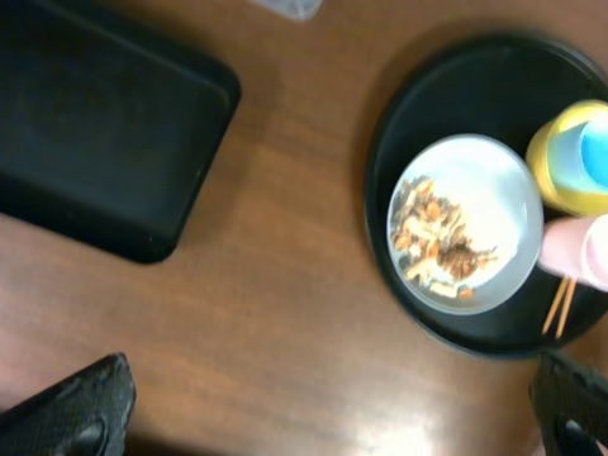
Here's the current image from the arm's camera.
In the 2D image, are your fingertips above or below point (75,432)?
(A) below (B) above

(B)

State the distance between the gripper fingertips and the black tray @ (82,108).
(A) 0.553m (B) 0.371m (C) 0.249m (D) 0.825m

(B)

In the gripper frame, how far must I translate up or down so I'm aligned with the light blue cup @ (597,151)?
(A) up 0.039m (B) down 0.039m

(B)

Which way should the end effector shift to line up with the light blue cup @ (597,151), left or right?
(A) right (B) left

(A)

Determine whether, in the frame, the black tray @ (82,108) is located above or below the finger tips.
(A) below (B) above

(B)

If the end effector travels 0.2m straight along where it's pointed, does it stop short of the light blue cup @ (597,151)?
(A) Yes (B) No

(A)

